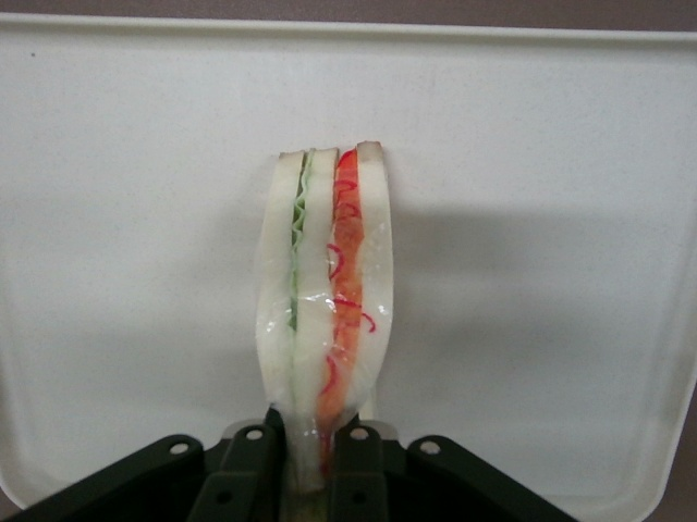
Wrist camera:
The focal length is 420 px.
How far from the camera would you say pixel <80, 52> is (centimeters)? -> 18.7 cm
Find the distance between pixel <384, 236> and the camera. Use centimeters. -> 15.8 cm
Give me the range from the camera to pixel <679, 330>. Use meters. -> 0.220 m
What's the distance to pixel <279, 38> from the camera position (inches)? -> 7.2 in
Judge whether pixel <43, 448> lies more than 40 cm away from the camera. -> No
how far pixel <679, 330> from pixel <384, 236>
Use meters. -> 0.177 m
